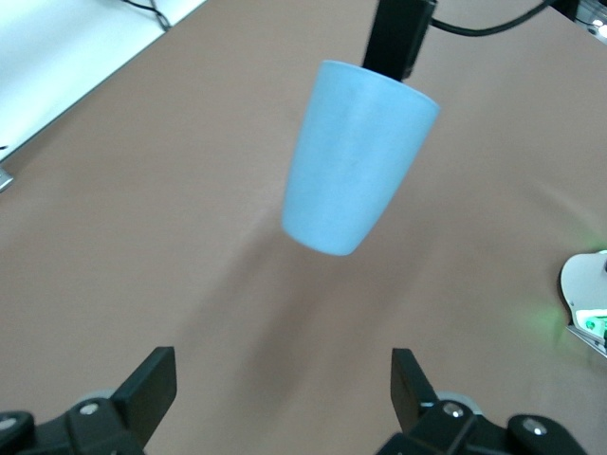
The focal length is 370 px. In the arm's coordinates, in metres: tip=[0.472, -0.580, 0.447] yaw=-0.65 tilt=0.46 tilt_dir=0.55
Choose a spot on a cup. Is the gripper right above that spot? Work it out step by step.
Cup: at (358, 156)
Where the gripper would land: (251, 364)
Gap right in the image ≈ 0.064 m
Gap up in the image ≈ 0.150 m
Image right, in the arm's axes = (cos(yaw), sin(yaw)) = (cos(-0.65), sin(-0.65)) = (0.796, -0.605)
Image up, in the arm's axes = (-sin(yaw), cos(yaw)) = (0.605, 0.796)
Move = gap right × image right + gap up × image up = 0.064 × (0.796, -0.605) + 0.150 × (0.605, 0.796) = (0.142, 0.081) m
New position = tip + move = (0.472, -0.580) + (0.142, 0.081) = (0.614, -0.499) m
Length of the move = √(0.142² + 0.081²) = 0.163 m
Lined up (within 0.02 m)? 0.163 ≥ 0.02, so no
